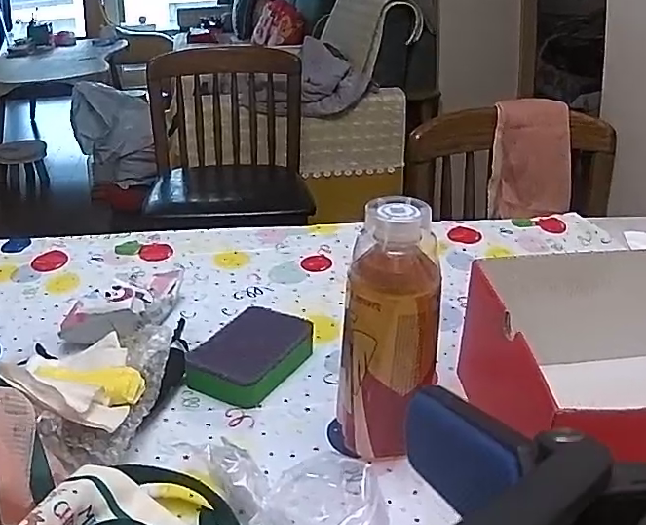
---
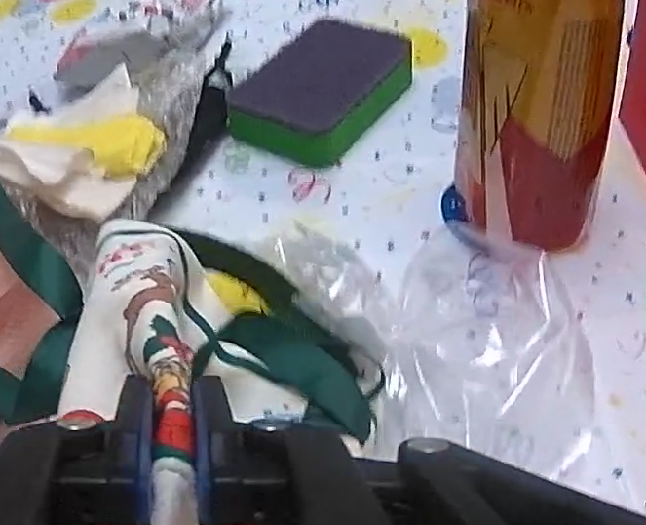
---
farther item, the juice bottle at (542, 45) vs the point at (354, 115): the point at (354, 115)
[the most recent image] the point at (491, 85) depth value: 0.28 m
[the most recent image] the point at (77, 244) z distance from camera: 0.30 m
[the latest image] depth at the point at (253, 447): 0.11 m
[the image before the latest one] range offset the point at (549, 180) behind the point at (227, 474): 0.86 m
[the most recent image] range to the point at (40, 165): 0.30 m
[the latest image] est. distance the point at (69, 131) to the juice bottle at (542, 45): 0.24 m
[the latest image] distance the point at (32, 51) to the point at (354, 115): 0.28 m
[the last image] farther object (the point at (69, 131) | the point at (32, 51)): the point at (32, 51)
